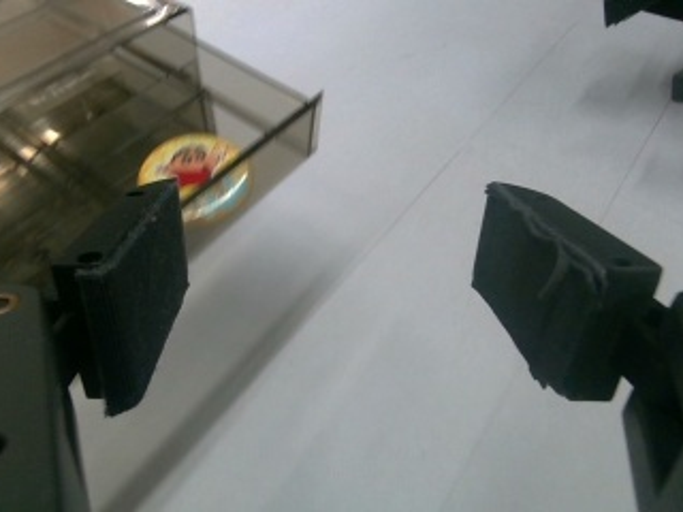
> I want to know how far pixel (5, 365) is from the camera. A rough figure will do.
0.06 m
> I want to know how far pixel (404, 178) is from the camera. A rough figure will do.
0.29 m
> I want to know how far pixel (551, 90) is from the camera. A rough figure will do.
0.36 m
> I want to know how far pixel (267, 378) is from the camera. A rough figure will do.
0.21 m
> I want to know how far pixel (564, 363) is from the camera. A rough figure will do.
0.09 m
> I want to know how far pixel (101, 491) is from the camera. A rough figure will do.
0.17 m
